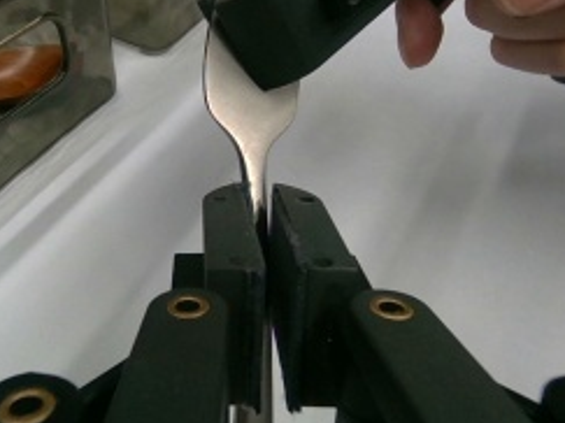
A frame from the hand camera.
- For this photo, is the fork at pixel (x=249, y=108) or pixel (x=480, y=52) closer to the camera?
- The fork at pixel (x=249, y=108).
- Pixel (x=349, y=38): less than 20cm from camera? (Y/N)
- Y.
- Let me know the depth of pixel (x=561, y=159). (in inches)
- ~10.5in.
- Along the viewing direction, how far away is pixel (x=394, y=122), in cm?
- ~26.8cm.
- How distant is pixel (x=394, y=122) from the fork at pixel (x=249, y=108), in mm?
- ~178mm.
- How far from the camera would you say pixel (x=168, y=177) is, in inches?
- ~8.8in.
